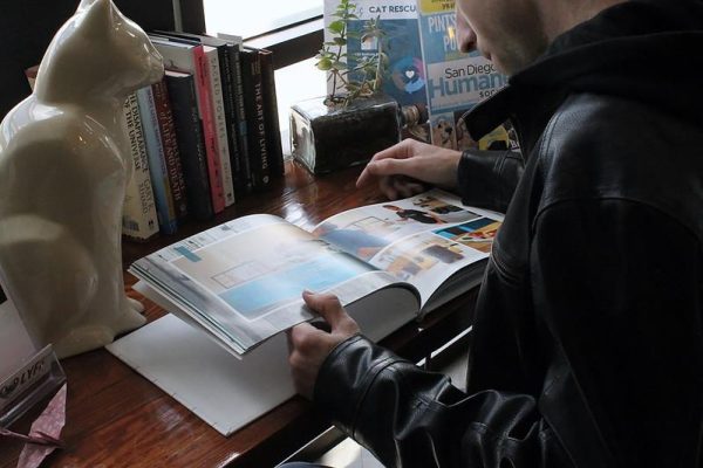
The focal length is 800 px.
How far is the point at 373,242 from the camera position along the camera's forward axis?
1.11 m

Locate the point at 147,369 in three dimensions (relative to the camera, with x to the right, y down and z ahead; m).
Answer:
(-0.23, 0.15, 0.90)

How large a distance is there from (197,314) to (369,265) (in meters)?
0.23

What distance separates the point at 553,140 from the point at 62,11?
834 mm

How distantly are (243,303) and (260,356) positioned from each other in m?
0.07

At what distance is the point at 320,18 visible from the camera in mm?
1873

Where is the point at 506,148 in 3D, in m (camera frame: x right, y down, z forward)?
(0.27, -0.15, 1.42)

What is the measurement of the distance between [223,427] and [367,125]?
0.73 metres

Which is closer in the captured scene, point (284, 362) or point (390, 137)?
point (284, 362)

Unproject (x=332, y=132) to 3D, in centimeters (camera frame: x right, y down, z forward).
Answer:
(-3, -17, 138)

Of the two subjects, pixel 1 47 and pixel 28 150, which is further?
pixel 1 47

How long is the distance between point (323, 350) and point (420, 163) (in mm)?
513

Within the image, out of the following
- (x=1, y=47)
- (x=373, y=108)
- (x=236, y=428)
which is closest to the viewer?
(x=236, y=428)

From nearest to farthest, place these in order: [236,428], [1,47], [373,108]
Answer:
[236,428], [1,47], [373,108]

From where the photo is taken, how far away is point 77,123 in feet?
2.77

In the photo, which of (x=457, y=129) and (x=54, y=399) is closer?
(x=54, y=399)

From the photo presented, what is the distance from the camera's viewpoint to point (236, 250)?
1.01 meters

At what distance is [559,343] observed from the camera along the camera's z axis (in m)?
0.68

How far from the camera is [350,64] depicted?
4.86 ft

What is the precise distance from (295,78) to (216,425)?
118 cm

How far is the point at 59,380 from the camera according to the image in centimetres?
87

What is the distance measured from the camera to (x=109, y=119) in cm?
88

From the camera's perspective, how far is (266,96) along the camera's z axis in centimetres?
129
